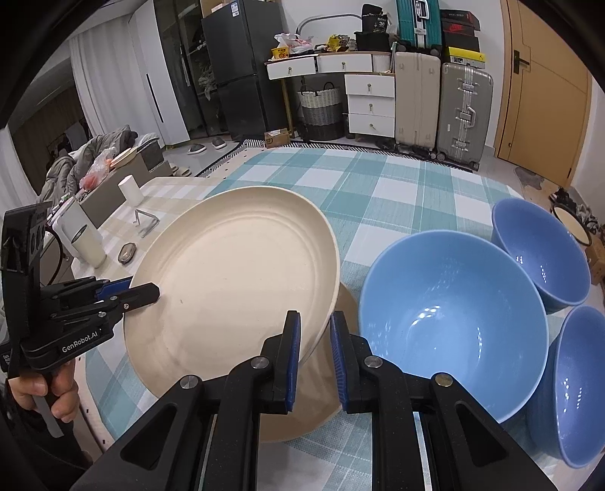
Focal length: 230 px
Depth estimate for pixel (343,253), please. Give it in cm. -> 32.6 cm
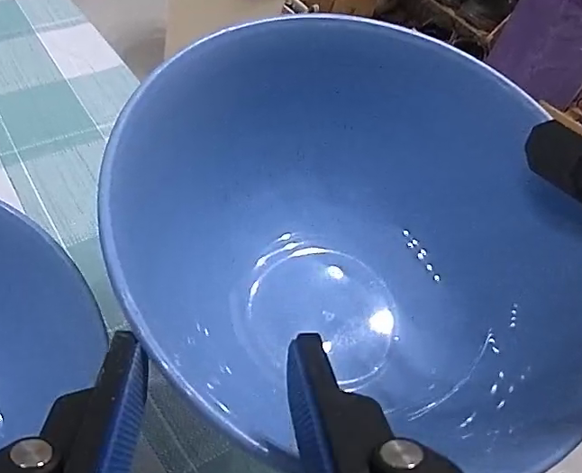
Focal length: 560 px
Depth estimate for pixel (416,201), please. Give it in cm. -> 23.1 cm
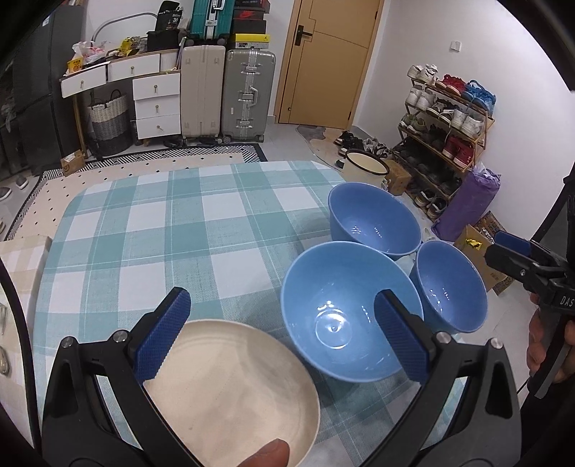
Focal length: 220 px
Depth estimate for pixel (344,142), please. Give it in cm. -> 212.0 cm
